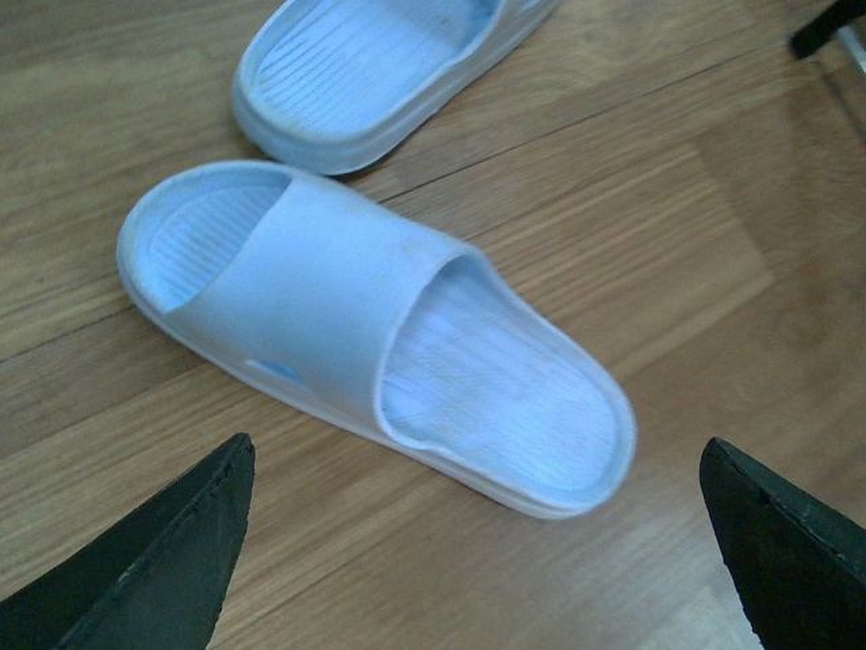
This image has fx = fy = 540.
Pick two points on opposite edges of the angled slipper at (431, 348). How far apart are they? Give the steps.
Actual size ≈ 24.0 cm
Edge pixels: (132, 209), (635, 444)
Size in pixels = √((635 − 132)² + (444 − 209)²) = 555 px
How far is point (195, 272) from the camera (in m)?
0.215
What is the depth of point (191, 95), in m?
0.255
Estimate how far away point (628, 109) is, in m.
0.333
